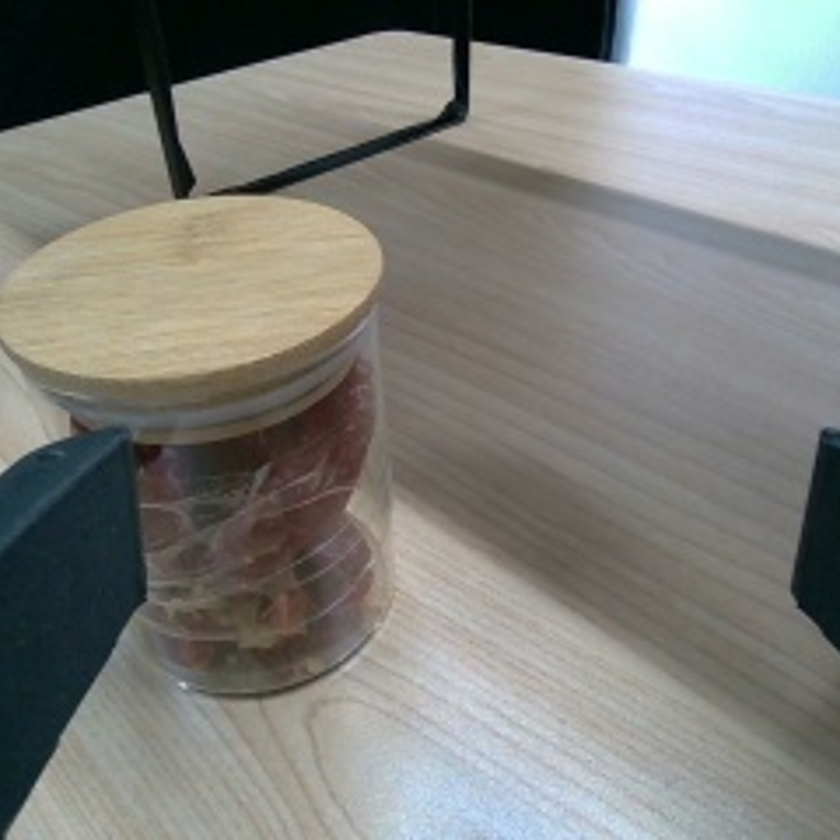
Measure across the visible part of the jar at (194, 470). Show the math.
Real size ≈ 10.2 cm
Edge pixels: (185, 202), (203, 692)
Size in the image = √((203 - 185)² + (692 - 202)²) = 490 px
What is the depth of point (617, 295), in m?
0.290
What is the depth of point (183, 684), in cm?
16.2
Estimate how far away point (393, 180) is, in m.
0.394
